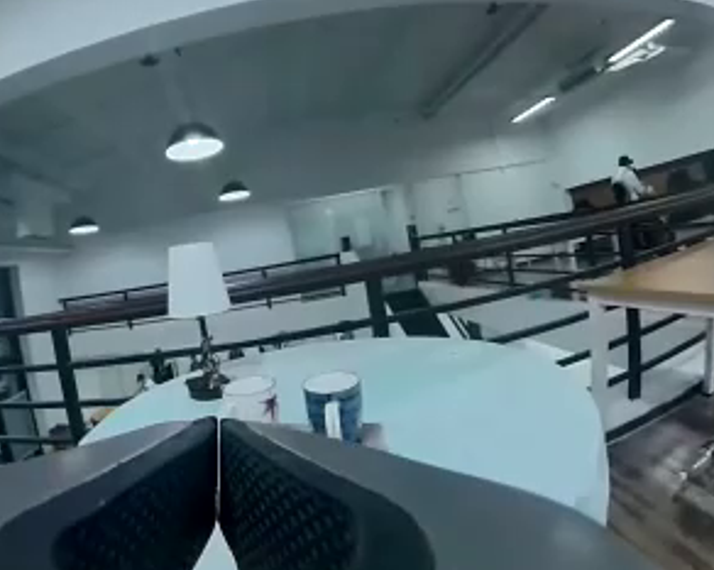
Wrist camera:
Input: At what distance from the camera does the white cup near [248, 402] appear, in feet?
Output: 1.6 ft
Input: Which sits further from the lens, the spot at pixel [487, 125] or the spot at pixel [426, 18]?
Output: the spot at pixel [487, 125]
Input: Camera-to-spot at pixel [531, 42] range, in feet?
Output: 14.8 ft
